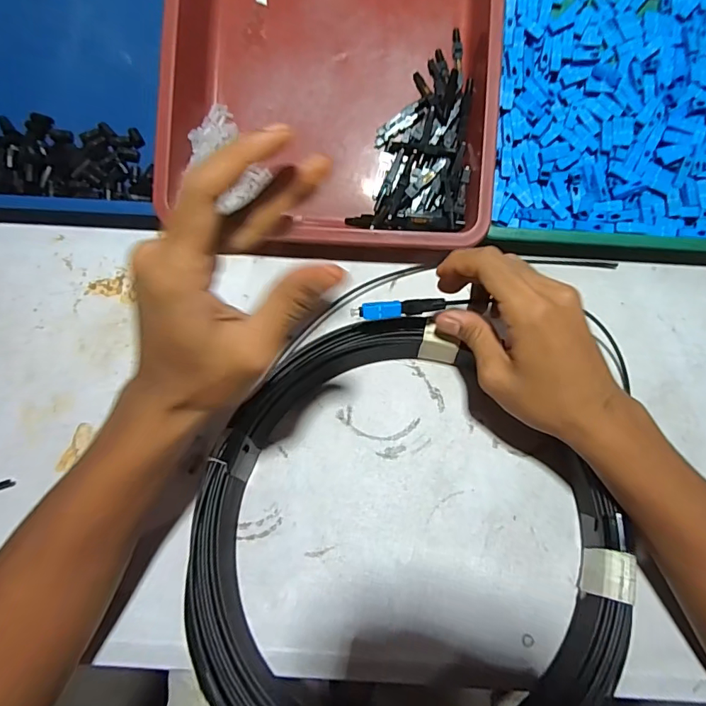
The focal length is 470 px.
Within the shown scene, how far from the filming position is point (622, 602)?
10.30 inches

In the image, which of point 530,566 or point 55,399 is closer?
point 530,566

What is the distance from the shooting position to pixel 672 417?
33.4cm

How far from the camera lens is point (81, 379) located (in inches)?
14.81

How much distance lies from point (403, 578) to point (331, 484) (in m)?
0.07

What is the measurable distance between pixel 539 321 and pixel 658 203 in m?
0.22

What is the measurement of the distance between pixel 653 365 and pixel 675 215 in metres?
0.13

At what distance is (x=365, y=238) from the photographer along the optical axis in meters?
0.36

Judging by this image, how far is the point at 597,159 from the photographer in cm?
37.6

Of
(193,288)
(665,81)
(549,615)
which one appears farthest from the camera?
(665,81)

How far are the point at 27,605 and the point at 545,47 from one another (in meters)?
0.51

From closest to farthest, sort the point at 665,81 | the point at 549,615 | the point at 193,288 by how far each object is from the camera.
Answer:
the point at 193,288 → the point at 549,615 → the point at 665,81

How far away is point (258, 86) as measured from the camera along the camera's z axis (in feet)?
1.34

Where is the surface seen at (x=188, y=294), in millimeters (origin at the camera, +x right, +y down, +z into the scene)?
(-68, -26, 205)

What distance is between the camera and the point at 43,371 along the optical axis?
38.1 centimetres

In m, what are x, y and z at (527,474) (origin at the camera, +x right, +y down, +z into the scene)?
(0.125, 0.083, 0.330)

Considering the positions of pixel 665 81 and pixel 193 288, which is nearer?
pixel 193 288

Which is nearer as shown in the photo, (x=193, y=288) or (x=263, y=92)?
(x=193, y=288)

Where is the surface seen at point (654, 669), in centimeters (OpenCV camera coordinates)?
(18.7, 19.2, 29.2)

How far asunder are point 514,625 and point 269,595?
0.15 m

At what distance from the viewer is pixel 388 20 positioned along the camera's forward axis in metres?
0.40

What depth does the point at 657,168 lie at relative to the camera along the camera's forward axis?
14.12 inches

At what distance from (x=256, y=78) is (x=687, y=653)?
53.0cm
